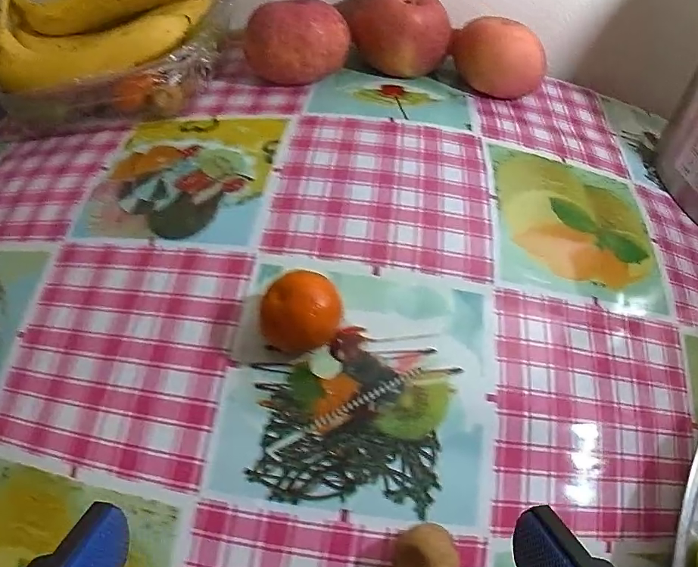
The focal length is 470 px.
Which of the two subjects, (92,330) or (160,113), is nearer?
(92,330)

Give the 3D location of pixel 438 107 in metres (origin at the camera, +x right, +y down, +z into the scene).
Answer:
(0.067, -0.133, 0.327)

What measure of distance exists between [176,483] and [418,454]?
106 mm

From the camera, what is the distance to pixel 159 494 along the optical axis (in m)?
0.171

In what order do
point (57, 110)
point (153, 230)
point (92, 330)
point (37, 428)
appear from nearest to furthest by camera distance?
point (37, 428) < point (92, 330) < point (153, 230) < point (57, 110)

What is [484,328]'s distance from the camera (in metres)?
0.223

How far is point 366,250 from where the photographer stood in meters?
0.245

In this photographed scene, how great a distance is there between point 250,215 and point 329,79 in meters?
0.162

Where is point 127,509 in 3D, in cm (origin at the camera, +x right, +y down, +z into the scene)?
(-9.5, 9.4, 16.6)

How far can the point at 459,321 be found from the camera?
0.225 meters

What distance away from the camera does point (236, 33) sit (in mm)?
375

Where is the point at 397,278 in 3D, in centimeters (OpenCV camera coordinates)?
(2.5, -0.3, 23.7)

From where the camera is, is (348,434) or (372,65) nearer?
(348,434)

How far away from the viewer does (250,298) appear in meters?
0.227

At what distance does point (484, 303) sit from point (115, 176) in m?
0.240

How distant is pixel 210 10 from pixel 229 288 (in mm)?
247

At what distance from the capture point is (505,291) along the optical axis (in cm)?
23.6

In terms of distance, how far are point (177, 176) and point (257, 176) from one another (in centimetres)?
5.1

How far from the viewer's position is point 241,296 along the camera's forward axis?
0.228m

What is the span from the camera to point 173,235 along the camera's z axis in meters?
0.248

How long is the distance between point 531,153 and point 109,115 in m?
0.306

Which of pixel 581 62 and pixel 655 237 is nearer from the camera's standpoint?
pixel 655 237

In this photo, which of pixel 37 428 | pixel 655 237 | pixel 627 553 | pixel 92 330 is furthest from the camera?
pixel 655 237
